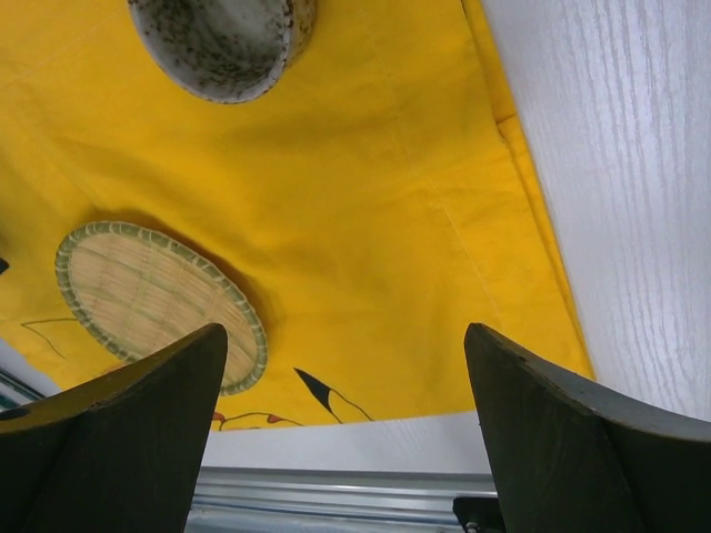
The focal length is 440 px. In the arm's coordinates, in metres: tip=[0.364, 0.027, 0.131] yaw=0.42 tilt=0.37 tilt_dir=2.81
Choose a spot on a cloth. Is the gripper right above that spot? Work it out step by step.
Cloth: at (388, 200)
Where the gripper would land: (403, 191)
Offset right in the picture ≈ -0.007 m
Offset up in the picture ≈ -0.007 m
Picture right, in the arm's axes = (cos(yaw), sin(yaw)) = (cos(0.42), sin(0.42)) = (0.913, 0.408)
Picture up, in the arm's axes = (-sin(yaw), cos(yaw)) = (-0.408, 0.913)
Move = offset right · picture right + offset up · picture up = -0.007 · (0.913, 0.408) + (-0.007) · (-0.408, 0.913) = (-0.004, -0.009) m
New position = tip + move = (0.364, 0.027) + (-0.004, -0.009) = (0.360, 0.018) m
Length of the move = √((-0.004)² + (-0.009)²) = 0.010 m
Lined up (within 0.02 m)? 0.010 < 0.02, so yes
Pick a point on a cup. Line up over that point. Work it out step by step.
Cup: at (223, 46)
Where the gripper would land: (403, 191)
Offset right in the picture ≈ -0.092 m
Offset up in the picture ≈ 0.068 m
Picture right, in the arm's axes = (cos(yaw), sin(yaw)) = (cos(0.42), sin(0.42)) = (0.913, 0.408)
Picture up, in the arm's axes = (-sin(yaw), cos(yaw)) = (-0.408, 0.913)
Move = offset right · picture right + offset up · picture up = -0.092 · (0.913, 0.408) + 0.068 · (-0.408, 0.913) = (-0.112, 0.025) m
New position = tip + move = (0.364, 0.027) + (-0.112, 0.025) = (0.252, 0.052) m
Length of the move = √((-0.112)² + 0.025²) = 0.115 m
Lined up to begin with (within 0.02 m)? 0.115 ≥ 0.02, so no
